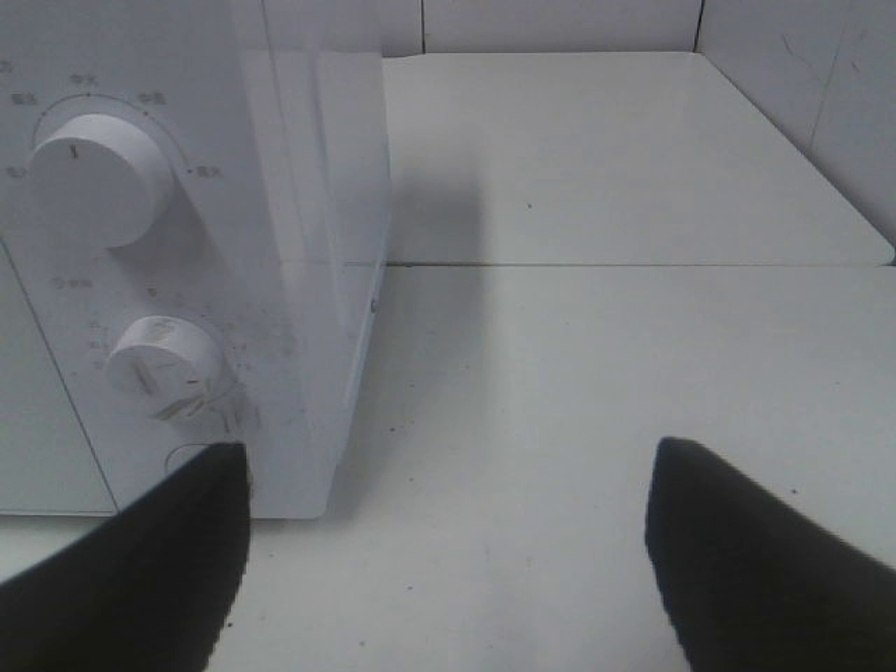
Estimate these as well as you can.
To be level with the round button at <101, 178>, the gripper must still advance 10.6 cm.
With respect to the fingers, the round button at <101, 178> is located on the left.
